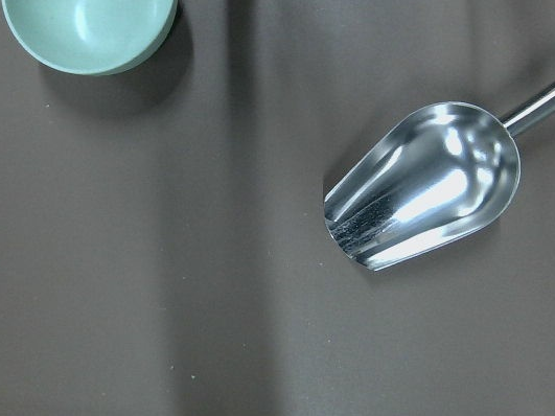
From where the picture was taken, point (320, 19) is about 16 inches away.
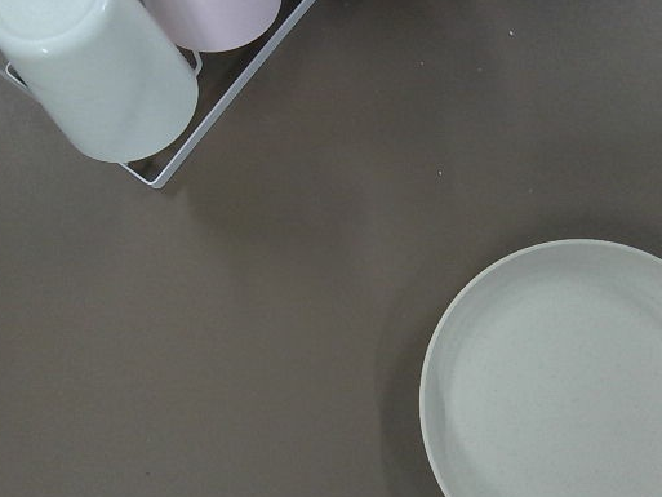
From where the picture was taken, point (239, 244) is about 15 inches away.
